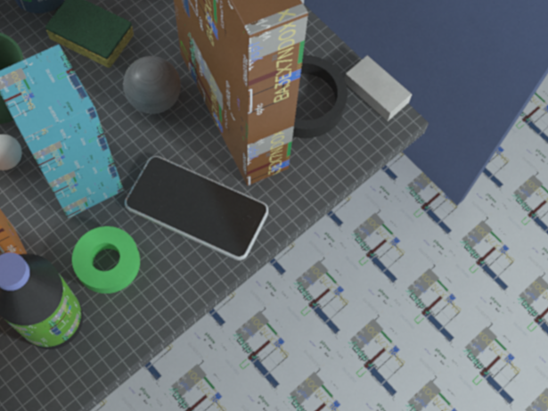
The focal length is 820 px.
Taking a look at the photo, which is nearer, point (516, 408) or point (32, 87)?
point (32, 87)

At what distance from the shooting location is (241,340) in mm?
1611

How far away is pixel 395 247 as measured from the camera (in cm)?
169.5

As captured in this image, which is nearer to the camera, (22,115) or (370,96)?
(22,115)

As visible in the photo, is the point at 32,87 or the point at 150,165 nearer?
the point at 32,87

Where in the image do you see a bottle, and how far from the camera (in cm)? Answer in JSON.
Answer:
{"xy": [35, 300], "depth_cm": 72.9}

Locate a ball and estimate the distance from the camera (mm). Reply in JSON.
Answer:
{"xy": [151, 85], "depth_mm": 904}

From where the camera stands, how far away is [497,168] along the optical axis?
177.0 centimetres

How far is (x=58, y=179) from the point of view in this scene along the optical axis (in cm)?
81.9

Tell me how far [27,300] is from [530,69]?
86.1 cm

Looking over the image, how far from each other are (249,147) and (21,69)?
23.3cm

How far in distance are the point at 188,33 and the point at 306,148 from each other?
0.189 meters

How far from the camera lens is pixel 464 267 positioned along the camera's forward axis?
1.684 metres

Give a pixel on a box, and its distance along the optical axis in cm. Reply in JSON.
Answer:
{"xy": [61, 128], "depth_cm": 74.1}

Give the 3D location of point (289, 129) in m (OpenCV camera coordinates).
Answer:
(0.016, -0.078, 0.843)

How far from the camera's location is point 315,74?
98.3 cm

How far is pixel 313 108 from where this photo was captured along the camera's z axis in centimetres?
97.0

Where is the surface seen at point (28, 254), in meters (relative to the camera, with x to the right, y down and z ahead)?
(-0.228, 0.045, 0.757)

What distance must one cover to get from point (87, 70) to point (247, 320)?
0.775 metres

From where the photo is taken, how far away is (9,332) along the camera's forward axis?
33.75 inches
